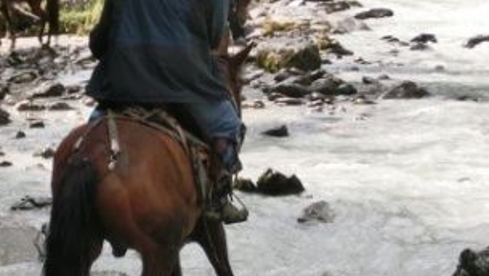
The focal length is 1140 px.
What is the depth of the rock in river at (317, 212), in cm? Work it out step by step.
Edges: (297, 217), (334, 215)
Actual size ≈ 32.7 cm
Size in pixels = √((334 − 297)² + (217 − 215)²) = 37 px
Depth = focal length × actual size ÷ size in pixels = 1140 × 32.7 ÷ 37 = 1007.5 cm
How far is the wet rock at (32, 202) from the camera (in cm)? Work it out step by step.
Edges: (11, 204), (50, 203)
Actual size ≈ 36.6 cm
Size in pixels = √((50 − 11)² + (204 − 203)²) = 39 px
Depth = focal length × actual size ÷ size in pixels = 1140 × 36.6 ÷ 39 = 1069.8 cm
